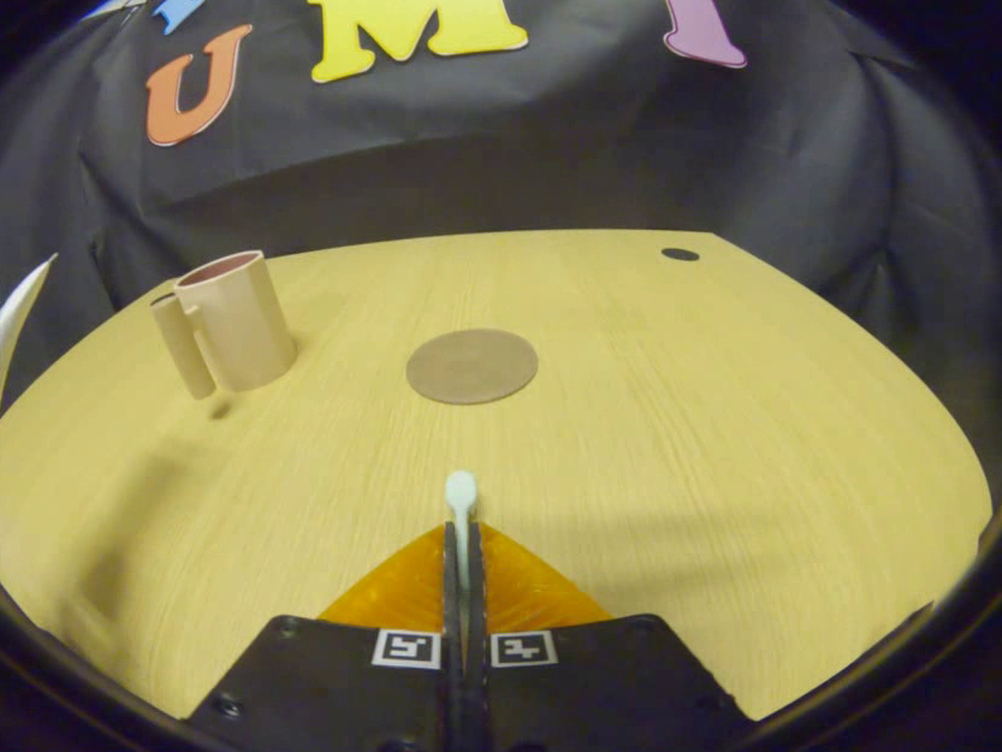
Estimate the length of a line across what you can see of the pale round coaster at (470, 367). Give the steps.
Actual size ≈ 9.4 cm
Opposite edges: (407, 366), (537, 366)
Size in the image = 537 - 407 = 130 px
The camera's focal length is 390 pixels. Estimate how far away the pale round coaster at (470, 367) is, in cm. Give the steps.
Depth = focal length · actual size / size in the image = 390 · 9.4 / 130 = 28.2 cm
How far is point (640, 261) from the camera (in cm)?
44.5
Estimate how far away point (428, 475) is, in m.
0.191
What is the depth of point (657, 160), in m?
0.480
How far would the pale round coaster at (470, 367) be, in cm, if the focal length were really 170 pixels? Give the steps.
Depth = focal length · actual size / size in the image = 170 · 9.4 / 130 = 12.3 cm
